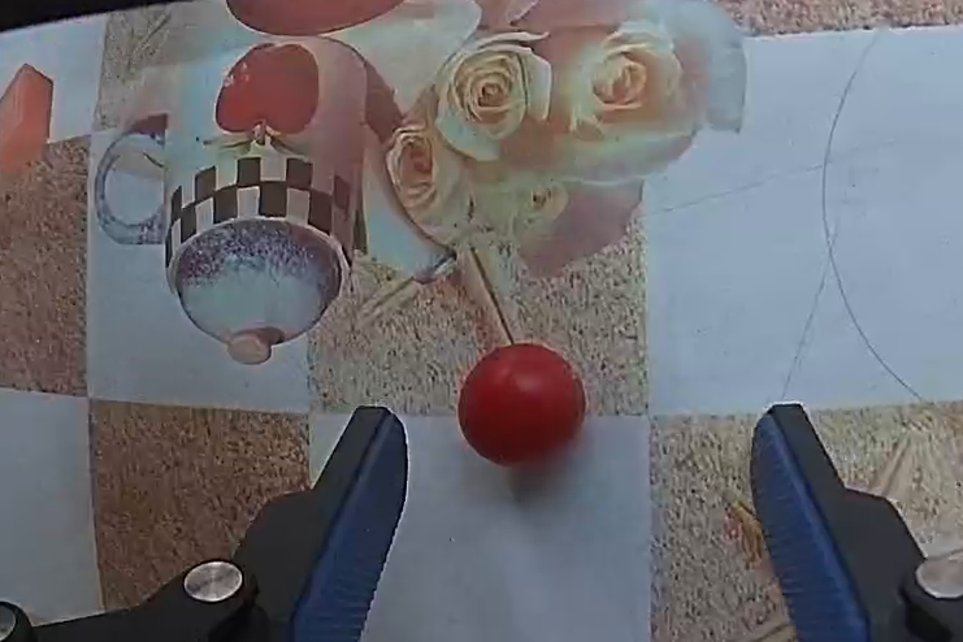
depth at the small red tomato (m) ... 0.12
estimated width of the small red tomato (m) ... 0.02
